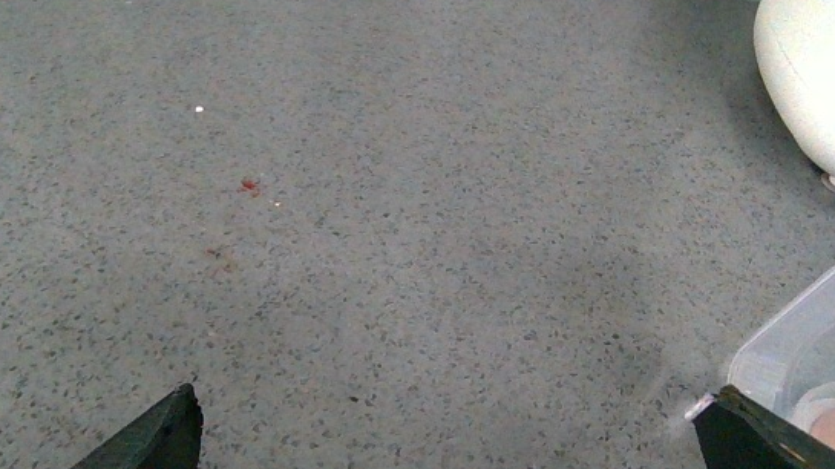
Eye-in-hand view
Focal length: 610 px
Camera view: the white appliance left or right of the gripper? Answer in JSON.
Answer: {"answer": "right"}
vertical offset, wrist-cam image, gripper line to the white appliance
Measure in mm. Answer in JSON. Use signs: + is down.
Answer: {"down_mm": -26}
